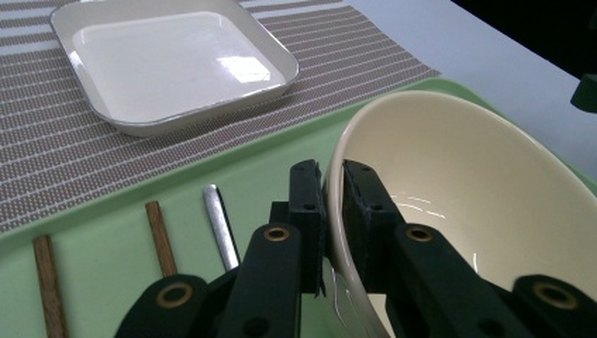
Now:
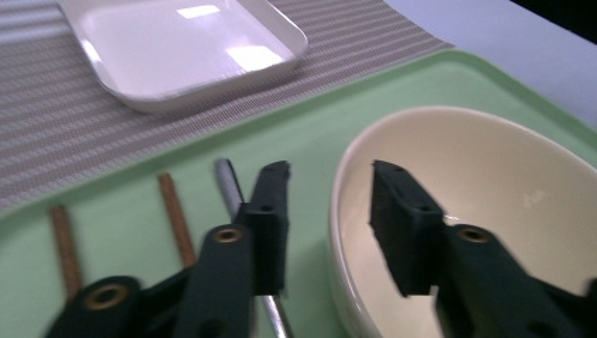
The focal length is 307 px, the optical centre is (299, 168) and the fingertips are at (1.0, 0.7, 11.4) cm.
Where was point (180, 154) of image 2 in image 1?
[170, 180]
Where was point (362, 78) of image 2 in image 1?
[352, 104]
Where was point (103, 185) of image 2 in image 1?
[91, 213]
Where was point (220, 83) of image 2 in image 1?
[211, 107]
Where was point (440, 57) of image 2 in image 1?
[426, 84]
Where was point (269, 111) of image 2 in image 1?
[260, 138]
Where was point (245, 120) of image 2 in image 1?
[236, 146]
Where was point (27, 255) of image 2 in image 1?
[8, 288]
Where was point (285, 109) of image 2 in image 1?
[275, 135]
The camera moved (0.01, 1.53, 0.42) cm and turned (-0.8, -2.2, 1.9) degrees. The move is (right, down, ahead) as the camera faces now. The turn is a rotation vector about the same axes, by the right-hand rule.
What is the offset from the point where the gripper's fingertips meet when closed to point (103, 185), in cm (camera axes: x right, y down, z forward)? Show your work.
Same point in image 1: (91, 213)
Lens distortion: small
Without the rotation = (91, 213) rotated by (0.8, 2.2, -1.9) degrees = (110, 214)
Shift in y = 214 - 185 = 29 px
Pixels from centre = 214 - 168 = 46 px
Depth = (focal length · move down - pixels from centre · move ahead) / shift = (307 · 1.53 - 46 · 0.42) / 29 = (469.71 - 19.32) / 29 = 450.39 / 29 = 15.5 cm
Right of the camera ≈ -10.0 cm
Down from the camera ≈ 0.8 cm
From the fingertips = (right, down, depth) - fingertips = (-10.0, 0.8, 15.5) - (1.0, 0.7, 11.4) = (-11.0, 0.1, 4.1) cm
Would closing now pinch that exact spot? no
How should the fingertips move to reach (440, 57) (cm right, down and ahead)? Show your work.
Same point in image 1: (426, 84)
Lens distortion: small, but the point shifts too little to triangulate reliably
Estimated depth ≈ 27.5 cm
Right of the camera ≈ 12.7 cm
Down from the camera ≈ -10.1 cm
From the fingertips = (right, down, depth) - fingertips = (12.7, -10.1, 27.5) - (1.0, 0.7, 11.4) = (11.7, -10.8, 16.1) cm
Would closing now pinch that exact spot? no
